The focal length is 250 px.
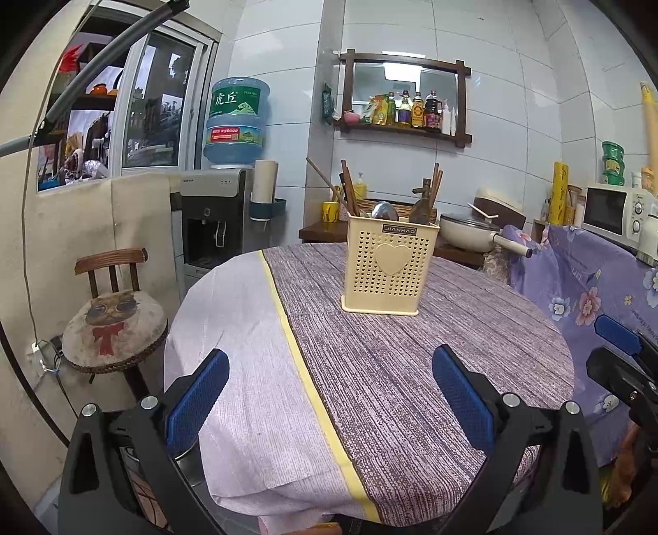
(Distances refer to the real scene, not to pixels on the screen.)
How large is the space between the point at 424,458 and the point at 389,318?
24.8 centimetres

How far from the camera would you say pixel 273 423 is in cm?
19.5

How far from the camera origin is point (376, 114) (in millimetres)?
1129

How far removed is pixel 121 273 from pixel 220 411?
73.2cm

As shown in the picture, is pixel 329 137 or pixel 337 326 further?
pixel 329 137

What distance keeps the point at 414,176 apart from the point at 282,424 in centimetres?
137.6

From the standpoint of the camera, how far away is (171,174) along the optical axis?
84.4cm

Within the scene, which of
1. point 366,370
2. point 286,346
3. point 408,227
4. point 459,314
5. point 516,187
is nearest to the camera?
point 366,370

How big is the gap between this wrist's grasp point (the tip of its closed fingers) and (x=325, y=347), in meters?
0.191

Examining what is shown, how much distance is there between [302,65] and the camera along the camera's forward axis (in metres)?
0.847

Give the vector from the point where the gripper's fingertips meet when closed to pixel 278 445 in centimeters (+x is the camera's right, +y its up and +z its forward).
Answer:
(-4.2, -10.5, 4.2)

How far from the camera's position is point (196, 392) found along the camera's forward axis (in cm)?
7.5

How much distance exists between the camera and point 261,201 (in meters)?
0.895

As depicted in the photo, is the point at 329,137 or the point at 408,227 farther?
the point at 329,137

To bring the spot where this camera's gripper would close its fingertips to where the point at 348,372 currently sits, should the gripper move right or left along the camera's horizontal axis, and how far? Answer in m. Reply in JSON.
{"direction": "right", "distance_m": 0.021}

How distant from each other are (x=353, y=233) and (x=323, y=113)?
3.214 feet

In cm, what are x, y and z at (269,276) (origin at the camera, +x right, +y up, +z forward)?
(-12.6, 0.0, 51.3)

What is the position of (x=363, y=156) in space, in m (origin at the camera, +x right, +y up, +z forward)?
(0.192, 0.680, 1.305)

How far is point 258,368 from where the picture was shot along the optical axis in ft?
0.865

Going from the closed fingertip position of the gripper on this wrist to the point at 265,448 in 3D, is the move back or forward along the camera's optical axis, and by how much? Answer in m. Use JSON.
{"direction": "forward", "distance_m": 0.038}

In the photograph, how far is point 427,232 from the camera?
14.00 inches

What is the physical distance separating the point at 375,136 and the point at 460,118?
1.678 feet

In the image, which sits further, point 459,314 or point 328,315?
point 459,314

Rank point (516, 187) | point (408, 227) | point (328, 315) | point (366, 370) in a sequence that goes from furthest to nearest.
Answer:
point (516, 187) > point (328, 315) > point (408, 227) > point (366, 370)

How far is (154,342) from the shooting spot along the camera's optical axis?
1.460ft

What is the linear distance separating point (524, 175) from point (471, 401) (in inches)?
63.91

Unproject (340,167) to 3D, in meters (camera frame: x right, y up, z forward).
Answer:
(0.060, 0.623, 1.353)
